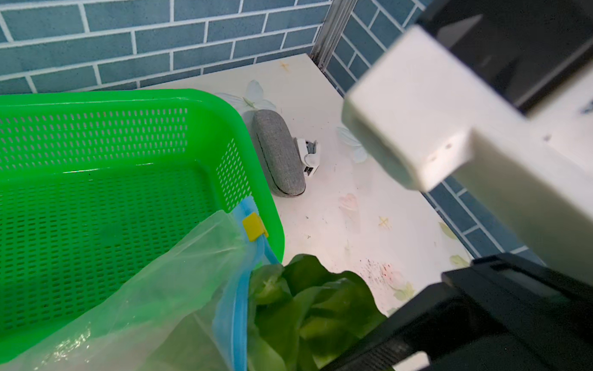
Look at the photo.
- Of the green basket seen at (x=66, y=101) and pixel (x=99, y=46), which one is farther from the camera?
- The more distant is pixel (x=99, y=46).
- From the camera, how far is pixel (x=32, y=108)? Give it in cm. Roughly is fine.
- 28 cm from the camera.
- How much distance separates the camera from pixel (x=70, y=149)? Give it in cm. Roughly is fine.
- The camera is 33 cm from pixel (x=70, y=149).
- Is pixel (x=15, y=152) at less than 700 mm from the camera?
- yep
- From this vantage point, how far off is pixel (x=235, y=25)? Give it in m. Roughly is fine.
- About 0.53 m from the camera.
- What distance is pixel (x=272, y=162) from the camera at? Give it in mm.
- Looks like 442 mm.
